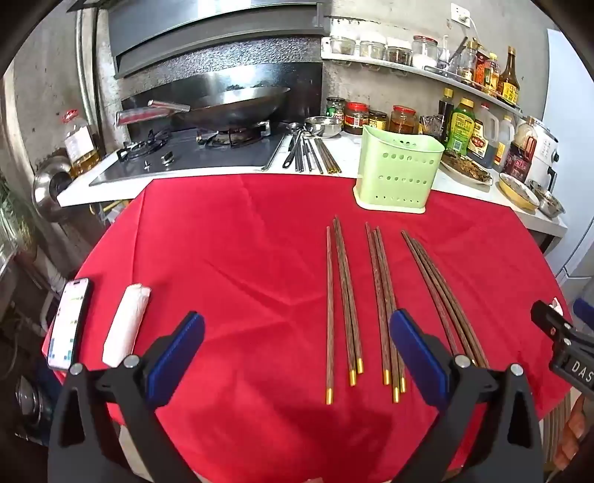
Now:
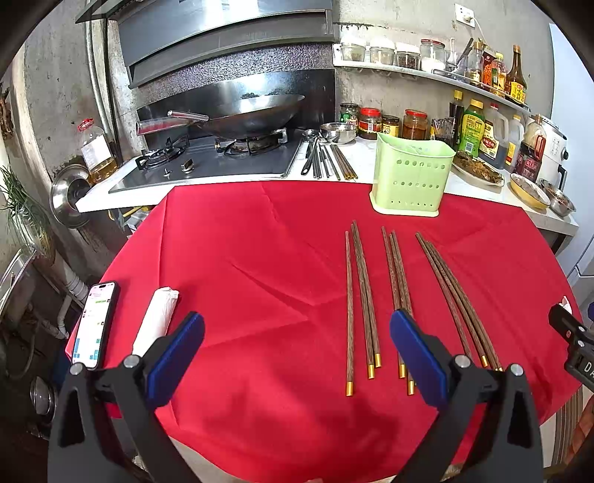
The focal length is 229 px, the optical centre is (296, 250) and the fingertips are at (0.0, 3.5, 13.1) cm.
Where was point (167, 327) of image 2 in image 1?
[138, 326]
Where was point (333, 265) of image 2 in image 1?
[313, 262]
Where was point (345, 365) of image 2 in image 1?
[325, 370]
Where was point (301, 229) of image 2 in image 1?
[279, 224]
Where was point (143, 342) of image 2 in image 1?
[113, 341]
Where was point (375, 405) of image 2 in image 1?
[358, 414]
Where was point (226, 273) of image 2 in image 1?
[199, 270]
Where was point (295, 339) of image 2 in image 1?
[272, 341]
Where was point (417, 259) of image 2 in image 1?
[403, 258]
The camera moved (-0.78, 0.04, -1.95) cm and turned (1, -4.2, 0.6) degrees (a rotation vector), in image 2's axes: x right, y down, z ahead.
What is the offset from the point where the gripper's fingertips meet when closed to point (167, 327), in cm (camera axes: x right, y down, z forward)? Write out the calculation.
Same point in image 1: (138, 326)
Lens distortion: too large to triangulate
Depth by eye ≈ 25.6 cm
Right of the camera ≈ -17.1 cm
Down from the camera ≈ 10.3 cm
From the fingertips = (right, down, depth) - fingertips = (-17.1, 10.3, 25.6) - (0.0, 3.5, 13.1) = (-17.1, 6.8, 12.5) cm
Would closing now pinch that exact spot? no
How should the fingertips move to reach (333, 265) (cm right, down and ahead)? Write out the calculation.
Same point in image 1: (313, 262)
Lens distortion: small
With the camera's turn undone = (313, 262) rotated by (-1, 4.2, -0.6) degrees = (330, 266)
Parallax in x = 330 - 333 = -3 px, too small to triangulate
Depth by eye ≈ 32.6 cm
Right of the camera = (x - centre x) × depth / focal length = (333 - 296) × 32.6 / 229 = 5.3 cm
Down from the camera = (y - centre y) × depth / focal length = (265 - 250) × 32.6 / 229 = 2.1 cm
From the fingertips = (right, down, depth) - fingertips = (5.3, 2.1, 32.6) - (0.0, 3.5, 13.1) = (5.3, -1.4, 19.5) cm
Would closing now pinch that exact spot? no
